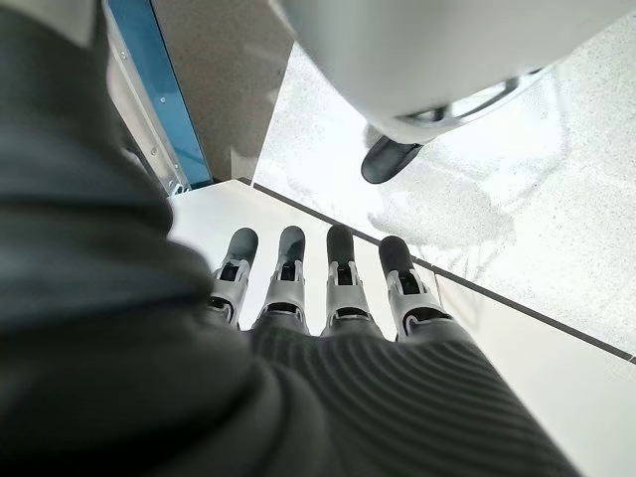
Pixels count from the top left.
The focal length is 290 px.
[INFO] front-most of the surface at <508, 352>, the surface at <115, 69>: The surface at <115, 69>
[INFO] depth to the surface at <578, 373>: 0.382 meters
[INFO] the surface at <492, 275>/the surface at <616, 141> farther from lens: The surface at <492, 275>
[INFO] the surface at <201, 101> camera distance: 0.649 meters
